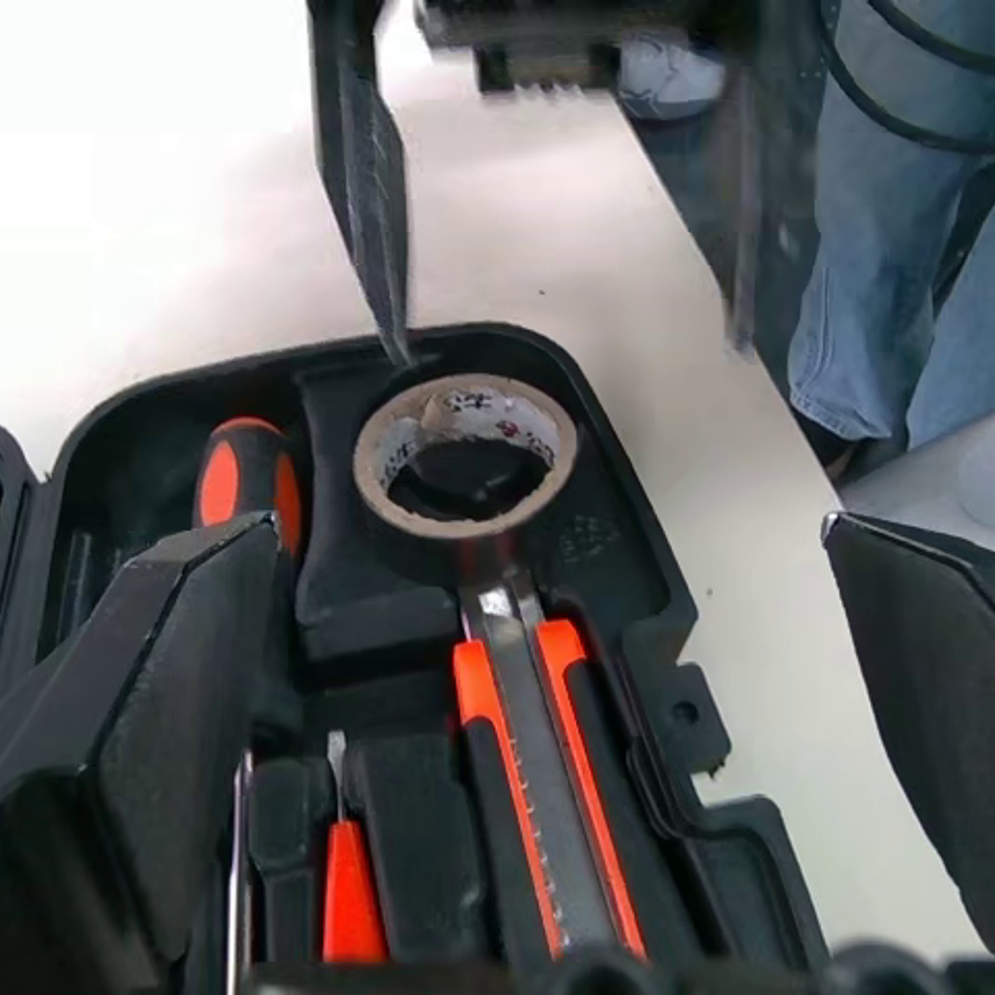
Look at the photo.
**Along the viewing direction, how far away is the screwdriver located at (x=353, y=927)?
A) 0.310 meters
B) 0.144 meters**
B

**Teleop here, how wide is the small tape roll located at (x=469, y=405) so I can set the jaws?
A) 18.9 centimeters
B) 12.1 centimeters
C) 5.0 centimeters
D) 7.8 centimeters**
C

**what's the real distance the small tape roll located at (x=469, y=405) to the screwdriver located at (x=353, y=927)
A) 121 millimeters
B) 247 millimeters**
A

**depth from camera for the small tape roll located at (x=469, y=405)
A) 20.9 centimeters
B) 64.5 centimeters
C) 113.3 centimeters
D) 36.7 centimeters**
A

